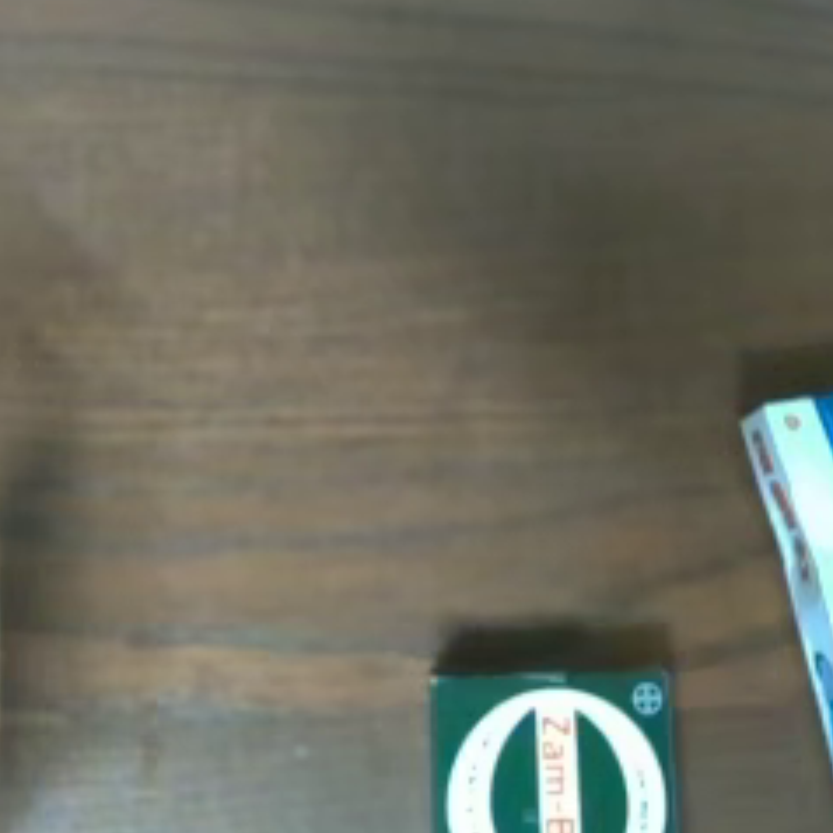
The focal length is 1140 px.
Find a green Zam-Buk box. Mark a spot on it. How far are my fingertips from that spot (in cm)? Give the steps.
Where the fingertips would meet: at (480, 769), depth ≈ 9.5 cm
Green Zam-Buk box: at (551, 740), depth ≈ 29.0 cm
Ahead = object depth − fingertip depth = 29.0 − 9.5 = 19.5 cm
Right of the fingertips ≈ 1.8 cm
Down from the fingertips ≈ 6.4 cm
Distance = √(ahead² + right² + down²) = √(19.5² + 1.8² + 6.4²) = 20.6 cm
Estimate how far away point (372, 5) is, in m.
0.373
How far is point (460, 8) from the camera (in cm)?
37.5
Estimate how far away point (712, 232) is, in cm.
36.2
